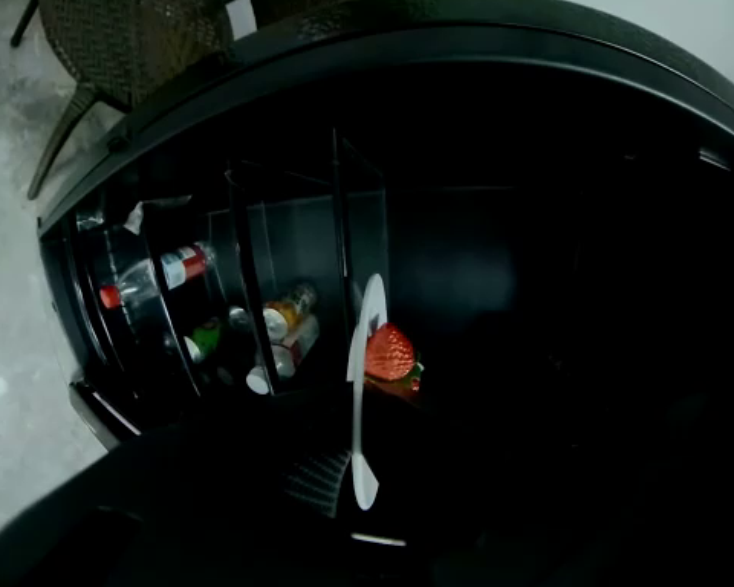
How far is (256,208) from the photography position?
0.38 meters

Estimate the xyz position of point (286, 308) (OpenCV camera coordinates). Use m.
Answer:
(-0.126, 0.024, 0.352)

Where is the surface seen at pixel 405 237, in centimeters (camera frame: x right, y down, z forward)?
(6.5, -9.1, 36.9)

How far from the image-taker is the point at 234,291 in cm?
44.7

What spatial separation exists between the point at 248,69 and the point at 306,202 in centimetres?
32.4

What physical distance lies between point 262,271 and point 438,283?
12.72 inches

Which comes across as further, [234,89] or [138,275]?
[138,275]

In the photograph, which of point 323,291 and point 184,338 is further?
point 323,291

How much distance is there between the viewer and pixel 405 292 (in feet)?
1.30

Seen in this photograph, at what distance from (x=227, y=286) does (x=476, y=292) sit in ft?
1.62

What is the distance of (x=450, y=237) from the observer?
14.06 inches

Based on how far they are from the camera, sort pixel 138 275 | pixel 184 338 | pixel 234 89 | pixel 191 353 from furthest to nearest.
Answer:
pixel 191 353 > pixel 138 275 > pixel 184 338 > pixel 234 89

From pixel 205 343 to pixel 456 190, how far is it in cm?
52.4

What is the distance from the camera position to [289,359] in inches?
13.82

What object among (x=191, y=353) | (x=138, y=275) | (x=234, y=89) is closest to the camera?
(x=234, y=89)

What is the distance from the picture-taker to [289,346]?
358 millimetres

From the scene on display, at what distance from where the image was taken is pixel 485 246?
353 mm

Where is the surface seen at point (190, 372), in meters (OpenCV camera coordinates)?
(-0.206, 0.097, 0.226)

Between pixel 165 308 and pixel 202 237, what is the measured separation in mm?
306

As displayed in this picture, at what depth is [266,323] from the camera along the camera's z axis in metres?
0.35

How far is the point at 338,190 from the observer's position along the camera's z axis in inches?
4.68

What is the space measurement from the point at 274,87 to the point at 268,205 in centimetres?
35.9
